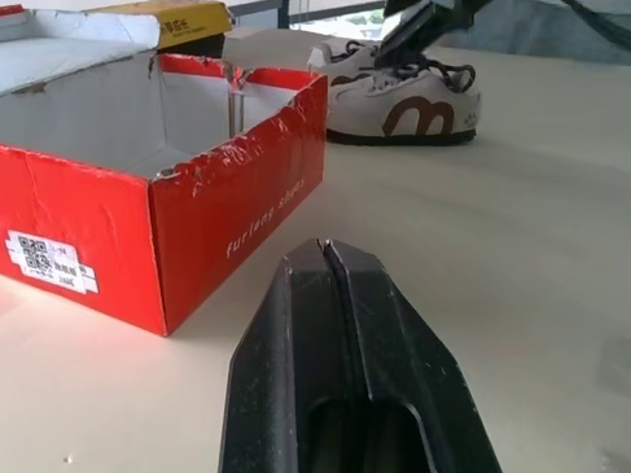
Question: What's the distance to point (1,241) from the camera position in m? Answer in a sentence.
Answer: The depth is 0.231 meters.

Question: Depth ordering question: point (21,114) in front of point (123,340) relative to the camera? (Y/N)
Answer: N.

Question: What's the z-distance of point (153,382) from the camera in m? Answer in a sentence.
Answer: The depth is 0.197 meters.

Question: Estimate how far from the lens point (591,344) is. In m, please. Answer in a sentence.
Answer: Its depth is about 0.235 meters.

Question: What depth would a depth sensor at the camera report for point (272,127) in m? Tell me briefly.
Answer: Approximately 0.256 meters.

Question: Estimate the distance between the camera and point (284,227). In m, please. Tell me briefly.
Answer: Estimated at 0.298 meters.

